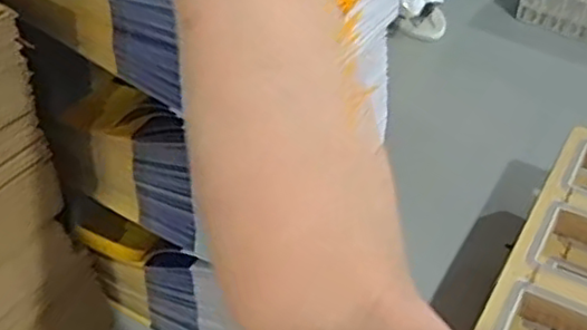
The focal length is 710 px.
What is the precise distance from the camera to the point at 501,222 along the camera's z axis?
0.85 meters

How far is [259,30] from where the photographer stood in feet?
0.87

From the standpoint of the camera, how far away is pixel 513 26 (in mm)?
1270

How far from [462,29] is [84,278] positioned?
0.82 m

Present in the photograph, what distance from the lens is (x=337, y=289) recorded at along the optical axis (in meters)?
0.27

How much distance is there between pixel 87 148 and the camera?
62.2 centimetres

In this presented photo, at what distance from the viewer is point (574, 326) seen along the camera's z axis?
0.62 metres

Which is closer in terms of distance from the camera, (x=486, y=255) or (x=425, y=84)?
(x=486, y=255)

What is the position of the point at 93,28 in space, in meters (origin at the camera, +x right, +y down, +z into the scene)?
(-0.146, -0.101, 0.532)

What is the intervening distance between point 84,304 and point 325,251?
0.45 meters

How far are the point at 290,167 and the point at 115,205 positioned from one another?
414 millimetres

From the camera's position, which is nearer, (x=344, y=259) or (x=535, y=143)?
(x=344, y=259)

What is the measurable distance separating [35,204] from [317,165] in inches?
13.31

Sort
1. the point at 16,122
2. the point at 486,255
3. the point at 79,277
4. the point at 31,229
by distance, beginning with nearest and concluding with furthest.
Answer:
the point at 16,122, the point at 31,229, the point at 79,277, the point at 486,255

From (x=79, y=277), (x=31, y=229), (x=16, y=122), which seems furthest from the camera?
(x=79, y=277)

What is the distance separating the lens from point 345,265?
10.60 inches

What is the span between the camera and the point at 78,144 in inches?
24.49

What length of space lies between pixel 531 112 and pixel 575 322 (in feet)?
2.12

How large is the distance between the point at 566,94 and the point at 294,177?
3.387 feet

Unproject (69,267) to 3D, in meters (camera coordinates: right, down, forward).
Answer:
(-0.183, 0.084, 0.606)

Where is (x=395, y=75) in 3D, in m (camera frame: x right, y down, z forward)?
(0.179, -0.157, 1.213)

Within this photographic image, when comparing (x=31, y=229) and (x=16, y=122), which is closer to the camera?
(x=16, y=122)

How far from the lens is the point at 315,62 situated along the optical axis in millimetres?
274
